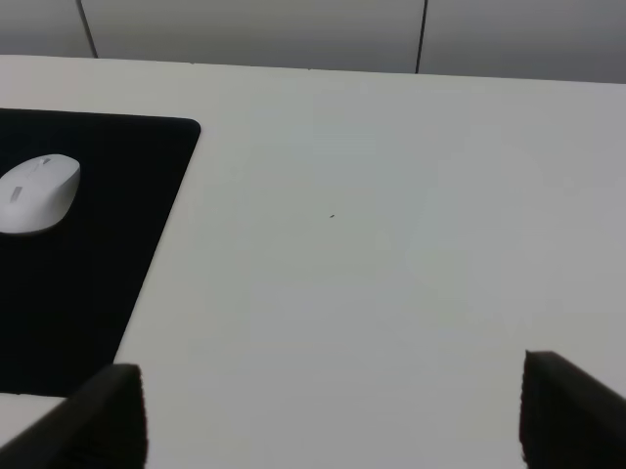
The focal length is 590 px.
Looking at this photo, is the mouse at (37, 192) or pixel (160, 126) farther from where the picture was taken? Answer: pixel (160, 126)
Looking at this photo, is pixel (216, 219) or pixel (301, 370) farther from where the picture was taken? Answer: pixel (216, 219)
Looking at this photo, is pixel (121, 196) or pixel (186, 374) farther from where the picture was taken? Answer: pixel (121, 196)
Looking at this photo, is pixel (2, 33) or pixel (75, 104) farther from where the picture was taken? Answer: pixel (2, 33)
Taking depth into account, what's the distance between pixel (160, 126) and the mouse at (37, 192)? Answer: 14.5 cm
